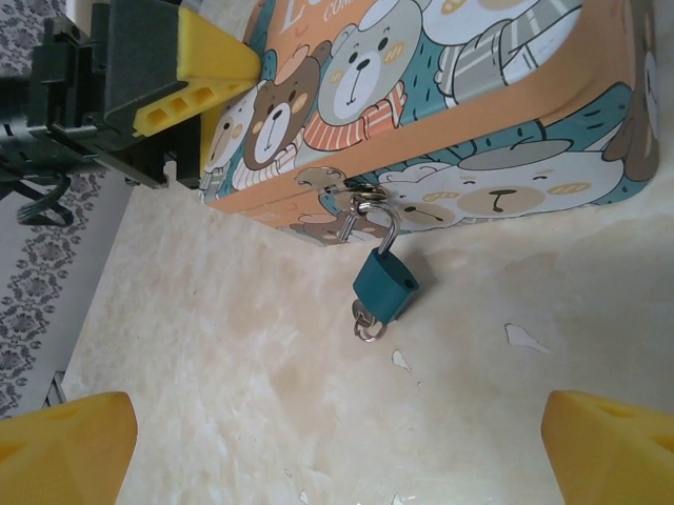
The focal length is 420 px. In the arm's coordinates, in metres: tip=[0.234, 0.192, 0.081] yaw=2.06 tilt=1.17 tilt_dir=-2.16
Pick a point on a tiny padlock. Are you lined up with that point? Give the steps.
Tiny padlock: pixel (384, 286)
Going straight down, the gripper lands at: (497, 433)
Offset right in the picture ≈ -0.026 m
Offset up in the picture ≈ 0.056 m
Picture right, in the arm's axes = (cos(yaw), sin(yaw)) = (cos(2.06), sin(2.06)) = (-0.470, 0.883)
Picture up, in the arm's axes = (-sin(yaw), cos(yaw)) = (-0.883, -0.470)
Move = offset right × picture right + offset up × picture up = -0.026 × (-0.470, 0.883) + 0.056 × (-0.883, -0.470) = (-0.037, -0.049) m
Goal = tip + move = (0.234, 0.192) + (-0.037, -0.049) = (0.197, 0.143) m
Length of the move = √((-0.037)² + (-0.049)²) = 0.061 m
Lined up (within 0.02 m)? 0.061 ≥ 0.02, so no
